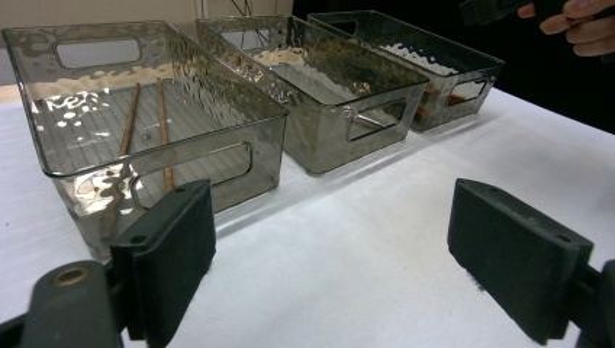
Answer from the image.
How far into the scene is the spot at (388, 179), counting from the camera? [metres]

0.317 m

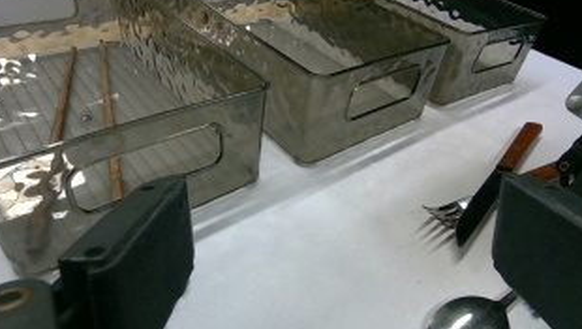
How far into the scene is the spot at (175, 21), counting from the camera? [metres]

0.312 m

